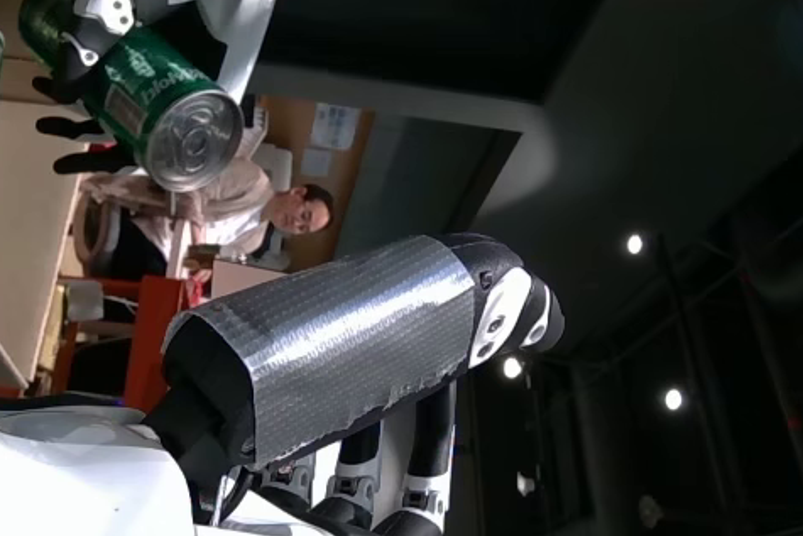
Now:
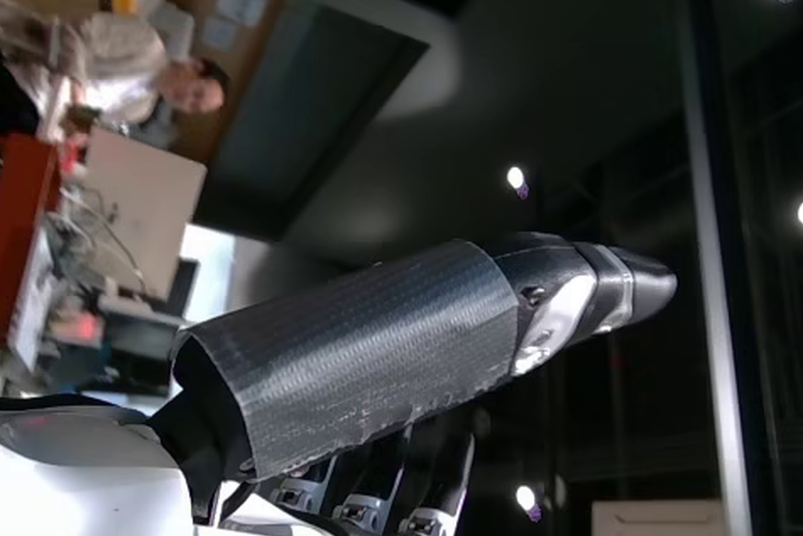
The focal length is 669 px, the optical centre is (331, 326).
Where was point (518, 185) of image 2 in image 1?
[636, 250]
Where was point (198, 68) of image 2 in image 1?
[303, 193]
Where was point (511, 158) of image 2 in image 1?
[626, 225]
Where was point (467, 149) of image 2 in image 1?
[577, 226]
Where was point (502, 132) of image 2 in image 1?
[610, 201]
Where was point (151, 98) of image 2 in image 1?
[262, 228]
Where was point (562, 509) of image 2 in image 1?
out of view
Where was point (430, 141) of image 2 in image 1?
[537, 224]
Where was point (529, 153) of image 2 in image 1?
[645, 217]
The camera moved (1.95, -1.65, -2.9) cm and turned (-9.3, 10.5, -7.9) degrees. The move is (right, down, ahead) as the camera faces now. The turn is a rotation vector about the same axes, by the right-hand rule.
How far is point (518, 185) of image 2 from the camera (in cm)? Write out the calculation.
Match in image 1: (636, 250)
Lens distortion: small
Without the rotation = (636, 250) rotated by (9.3, -10.5, 7.9) degrees = (518, 179)
Parallax in y = 179 - 185 = -6 px, too small to triangulate
Estimated depth ≈ 482.2 cm
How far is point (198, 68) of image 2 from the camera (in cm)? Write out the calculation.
Match in image 1: (303, 193)
Lens distortion: small
Without the rotation = (303, 193) rotated by (9.3, -10.5, 7.9) degrees = (202, 59)
Parallax in y = 59 - 68 = -9 px, too small to triangulate
Estimated depth ≈ 249.2 cm
